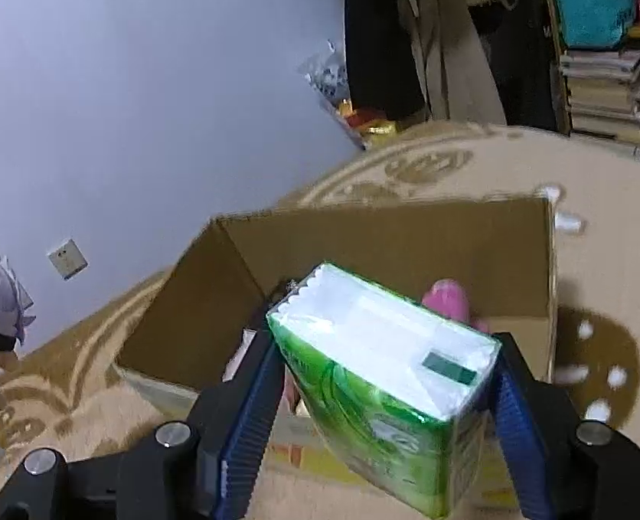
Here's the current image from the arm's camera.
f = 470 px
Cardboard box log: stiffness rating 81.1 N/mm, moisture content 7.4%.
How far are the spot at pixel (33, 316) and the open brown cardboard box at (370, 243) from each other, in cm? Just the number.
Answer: 124.7
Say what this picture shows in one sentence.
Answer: A two-jaw gripper is holding a green and white wrapped pack above an open brown box on a patterned fabric surface.
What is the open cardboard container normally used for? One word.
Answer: Storage
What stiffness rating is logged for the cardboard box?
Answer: The logged stiffness rating is 81.1 N/mm.
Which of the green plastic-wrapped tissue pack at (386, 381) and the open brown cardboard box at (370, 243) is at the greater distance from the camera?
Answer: open brown cardboard box
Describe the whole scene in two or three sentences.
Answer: A gripper with two black and blue jaws holds a green and white plastic-wrapped pack over an open cardboard box. The box sits on a beige and brown patterned fabric surface. Behind it are a plain pale wall with a socket plate, some hanging dark and beige cloth, and a stack of papers or books at the upper right.
